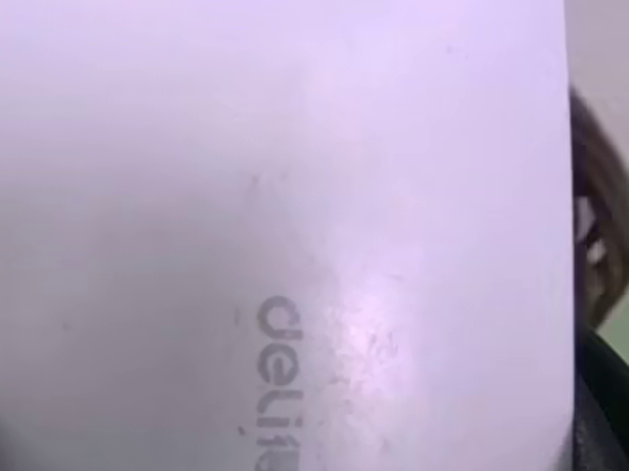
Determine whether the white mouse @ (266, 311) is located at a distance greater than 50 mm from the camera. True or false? True
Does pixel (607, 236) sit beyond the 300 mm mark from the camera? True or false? False
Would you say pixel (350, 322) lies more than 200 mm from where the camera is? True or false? False
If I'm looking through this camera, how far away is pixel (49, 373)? 111 mm
